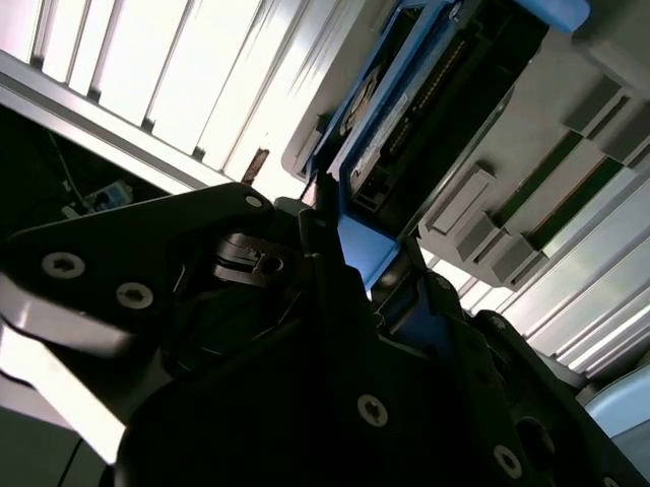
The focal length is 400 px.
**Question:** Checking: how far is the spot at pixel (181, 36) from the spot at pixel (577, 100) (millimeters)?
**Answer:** ~257 mm.

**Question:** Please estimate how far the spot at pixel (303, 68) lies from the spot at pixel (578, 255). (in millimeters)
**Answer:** ~255 mm.

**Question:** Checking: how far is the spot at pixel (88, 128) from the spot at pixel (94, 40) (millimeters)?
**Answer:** ~61 mm.

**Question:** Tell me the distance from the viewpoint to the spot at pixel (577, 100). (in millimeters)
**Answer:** ~255 mm.

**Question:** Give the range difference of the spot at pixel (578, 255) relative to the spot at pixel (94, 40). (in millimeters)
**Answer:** ~59 mm.

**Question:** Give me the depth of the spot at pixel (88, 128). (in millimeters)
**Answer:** ~287 mm.

